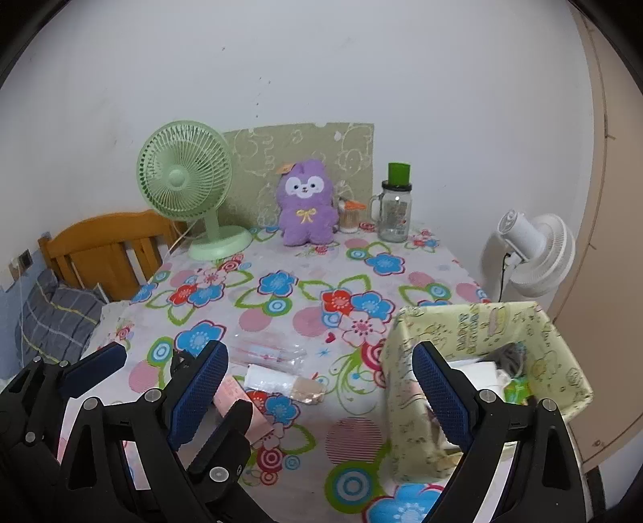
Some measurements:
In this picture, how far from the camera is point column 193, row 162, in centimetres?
38.3 centimetres

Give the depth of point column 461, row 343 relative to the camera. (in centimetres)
24.3 centimetres

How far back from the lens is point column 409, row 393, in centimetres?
16.1 centimetres

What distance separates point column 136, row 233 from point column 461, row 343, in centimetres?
88.5 centimetres

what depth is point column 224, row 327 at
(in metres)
0.354 metres

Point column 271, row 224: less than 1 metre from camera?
yes

